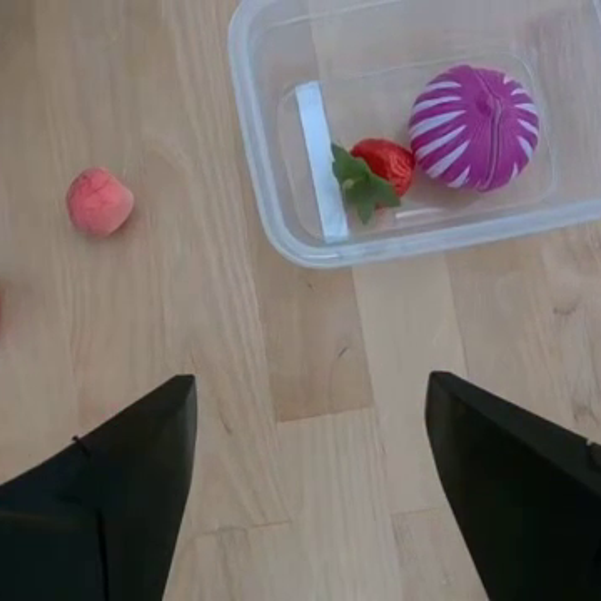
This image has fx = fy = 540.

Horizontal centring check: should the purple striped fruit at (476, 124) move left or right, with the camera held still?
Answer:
Left
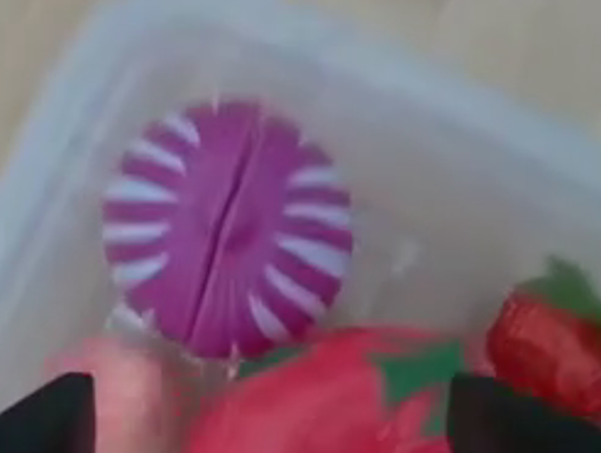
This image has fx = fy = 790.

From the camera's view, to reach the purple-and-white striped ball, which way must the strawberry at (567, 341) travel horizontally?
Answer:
Left
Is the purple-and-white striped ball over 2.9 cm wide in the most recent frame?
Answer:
Yes
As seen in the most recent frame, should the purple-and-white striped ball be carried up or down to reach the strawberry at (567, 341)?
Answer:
Down
